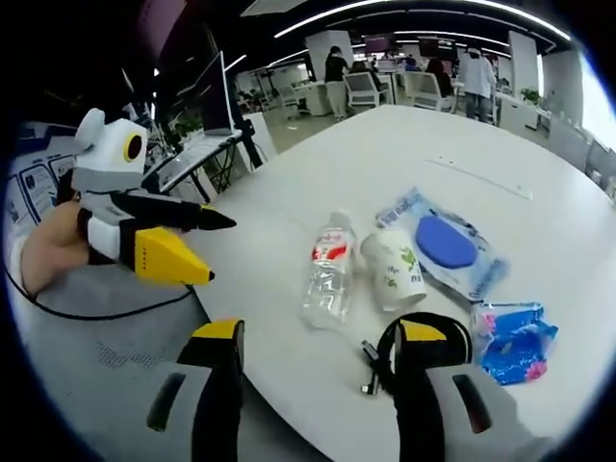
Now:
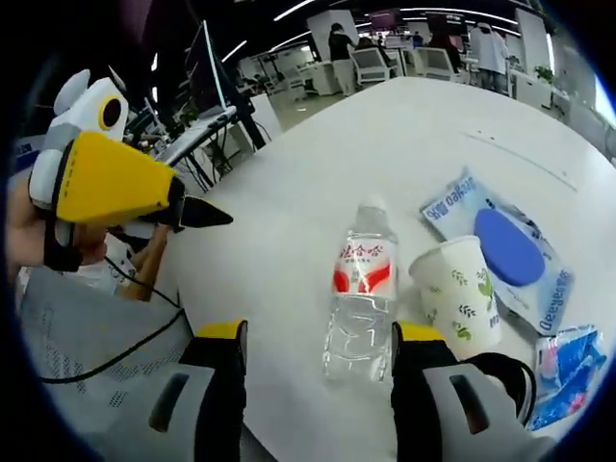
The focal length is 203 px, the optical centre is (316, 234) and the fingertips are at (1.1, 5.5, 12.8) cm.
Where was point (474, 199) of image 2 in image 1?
[420, 209]
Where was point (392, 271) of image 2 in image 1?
[348, 250]
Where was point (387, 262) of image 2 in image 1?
[345, 244]
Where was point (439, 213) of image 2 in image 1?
[390, 219]
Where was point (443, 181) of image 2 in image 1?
[395, 196]
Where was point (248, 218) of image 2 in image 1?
[249, 222]
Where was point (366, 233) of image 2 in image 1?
[333, 227]
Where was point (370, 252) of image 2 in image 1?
[334, 238]
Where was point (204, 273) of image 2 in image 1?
[213, 261]
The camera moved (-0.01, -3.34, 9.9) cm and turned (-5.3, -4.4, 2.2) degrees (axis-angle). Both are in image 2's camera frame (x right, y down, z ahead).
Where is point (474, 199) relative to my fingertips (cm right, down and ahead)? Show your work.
Match in image 1: (420, 209)
Lens distortion: too large to triangulate
Estimated depth ≈ 19.2 cm
Right of the camera ≈ 19.5 cm
Down from the camera ≈ -4.2 cm
Offset = (right, down, depth) - fingertips = (19.5, -4.2, 19.2) - (1.1, 5.5, 12.8) = (18.4, -9.7, 6.4) cm
Between the fingers? no
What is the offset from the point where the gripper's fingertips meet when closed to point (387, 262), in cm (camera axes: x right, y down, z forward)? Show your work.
Match in image 1: (345, 244)
Lens distortion: small
Without the rotation = (345, 244) rotated by (5.3, 4.4, -2.2) degrees = (361, 224)
Shift in y = 224 - 262 = -38 px
Pixels from centre = 224 - 234 = -10 px
Depth = (focal length × move down - pixels from centre × move ahead) / shift = (203 × (-3.34) - (-10) × 9.9) / (-38) = (-678.02 - (-99)) / (-38) = -579.02 / (-38) = 15.2 cm
Right of the camera ≈ 5.5 cm
Down from the camera ≈ 2.2 cm
Offset = (right, down, depth) - fingertips = (5.5, 2.2, 15.2) - (1.1, 5.5, 12.8) = (4.4, -3.3, 2.4) cm
Between the fingers? no
